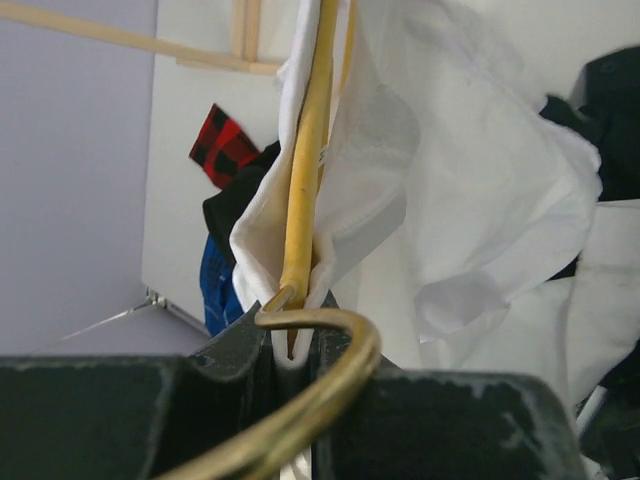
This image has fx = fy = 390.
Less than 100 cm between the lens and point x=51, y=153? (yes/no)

yes

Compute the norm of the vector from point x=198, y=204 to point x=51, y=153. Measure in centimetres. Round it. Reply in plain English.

The distance is about 22 cm.

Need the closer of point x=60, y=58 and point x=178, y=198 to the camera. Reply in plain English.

Point x=60, y=58 is the nearer one.

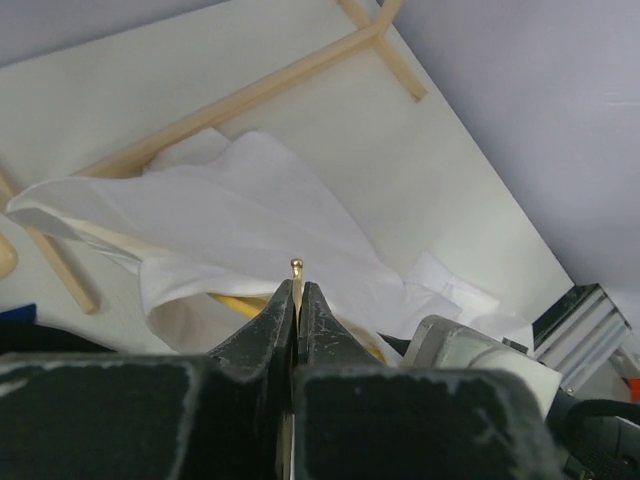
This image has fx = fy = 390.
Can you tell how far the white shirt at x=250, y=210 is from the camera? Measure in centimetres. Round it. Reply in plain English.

Somewhere near 53 cm.

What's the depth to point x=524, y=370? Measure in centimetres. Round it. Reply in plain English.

I'd estimate 13 cm.

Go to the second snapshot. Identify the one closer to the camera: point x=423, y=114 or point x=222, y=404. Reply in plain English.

Looks like point x=222, y=404.

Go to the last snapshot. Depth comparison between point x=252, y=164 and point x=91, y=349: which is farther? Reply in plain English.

Point x=252, y=164 is farther.

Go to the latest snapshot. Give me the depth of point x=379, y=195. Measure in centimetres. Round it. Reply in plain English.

Roughly 61 cm from the viewpoint.

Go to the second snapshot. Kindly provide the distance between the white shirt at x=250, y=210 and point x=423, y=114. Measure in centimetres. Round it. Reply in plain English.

The distance is about 36 cm.

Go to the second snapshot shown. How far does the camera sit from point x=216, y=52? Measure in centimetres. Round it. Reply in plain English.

60 cm or so.

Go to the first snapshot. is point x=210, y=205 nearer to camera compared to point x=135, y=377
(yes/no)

no

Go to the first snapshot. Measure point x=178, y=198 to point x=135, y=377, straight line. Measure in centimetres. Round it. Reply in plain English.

My estimate is 70 cm.

